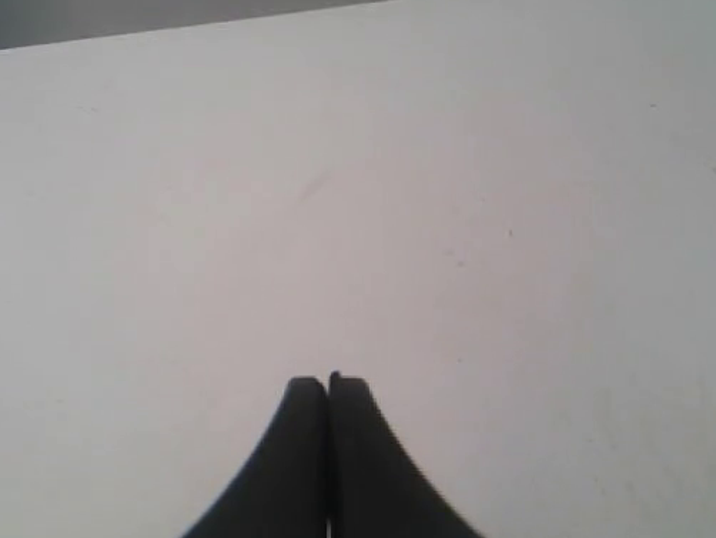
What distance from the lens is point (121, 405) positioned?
0.309 m

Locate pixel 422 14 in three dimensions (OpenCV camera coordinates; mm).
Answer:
(60, -234, 646)

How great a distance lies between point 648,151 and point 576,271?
131 mm

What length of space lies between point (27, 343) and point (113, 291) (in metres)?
0.049

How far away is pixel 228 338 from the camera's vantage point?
13.36 inches

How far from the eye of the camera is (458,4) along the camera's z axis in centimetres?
65.8

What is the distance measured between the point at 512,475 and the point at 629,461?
4.5 cm

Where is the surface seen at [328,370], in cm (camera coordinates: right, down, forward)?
(-1.3, 4.6, 32.1)

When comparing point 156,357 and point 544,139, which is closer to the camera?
point 156,357

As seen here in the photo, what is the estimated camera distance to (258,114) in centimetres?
52.1

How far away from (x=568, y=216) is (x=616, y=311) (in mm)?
79

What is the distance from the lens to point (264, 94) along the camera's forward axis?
547mm

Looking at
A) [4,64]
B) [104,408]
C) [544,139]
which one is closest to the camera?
[104,408]

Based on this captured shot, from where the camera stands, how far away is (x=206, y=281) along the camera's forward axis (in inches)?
14.71

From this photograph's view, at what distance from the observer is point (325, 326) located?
34.4 cm

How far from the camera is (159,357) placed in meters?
0.332

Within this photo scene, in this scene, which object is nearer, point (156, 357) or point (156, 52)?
point (156, 357)

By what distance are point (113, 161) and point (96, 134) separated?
47 mm

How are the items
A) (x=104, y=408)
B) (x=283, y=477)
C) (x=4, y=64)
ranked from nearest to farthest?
(x=283, y=477) → (x=104, y=408) → (x=4, y=64)

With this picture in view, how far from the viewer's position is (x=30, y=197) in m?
0.448

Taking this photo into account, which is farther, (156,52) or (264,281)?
(156,52)

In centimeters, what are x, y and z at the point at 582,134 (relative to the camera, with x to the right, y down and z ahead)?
(14.8, -8.9, 47.1)

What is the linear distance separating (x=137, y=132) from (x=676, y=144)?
36.8 centimetres
